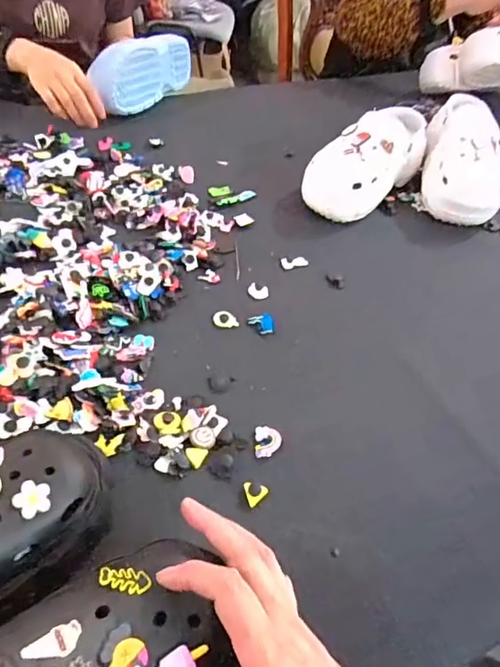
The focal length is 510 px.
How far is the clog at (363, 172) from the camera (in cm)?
76.9
